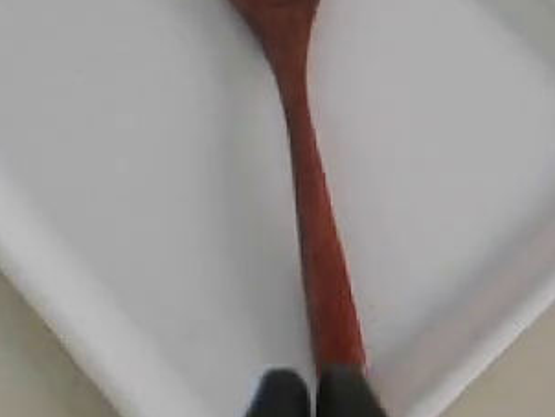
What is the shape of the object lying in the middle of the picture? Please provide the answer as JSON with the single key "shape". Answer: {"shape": "long and slender, narrow at the neck and wider towards both ends"}
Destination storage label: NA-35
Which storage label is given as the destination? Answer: NA-35
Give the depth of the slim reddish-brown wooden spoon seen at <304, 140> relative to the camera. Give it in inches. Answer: 11.8 inches
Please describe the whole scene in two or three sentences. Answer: A white tray with raised edges fills most of the view, and a reddish-brown wooden utensil resembling a spoon lies in it with its upper end cut off by the top of the picture. Two dark gripper tips are visible at the bottom edge, near the end of the handle. A plain, pale beige surface is visible beyond the tray at the corners.
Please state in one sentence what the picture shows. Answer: The picture shows a reddish-brown wooden utensil, which appears to be a spoon, lying in a white tray.
